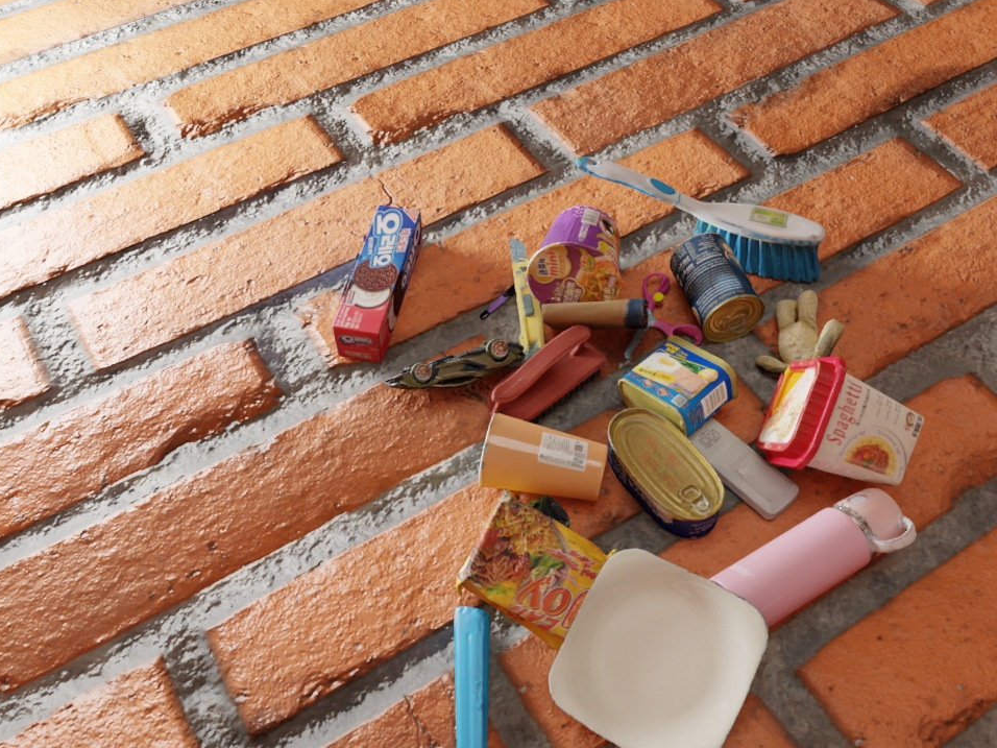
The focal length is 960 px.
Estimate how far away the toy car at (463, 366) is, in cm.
105.9
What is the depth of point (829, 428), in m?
0.903
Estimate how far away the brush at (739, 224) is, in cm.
116.4
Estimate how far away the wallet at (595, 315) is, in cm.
108.4
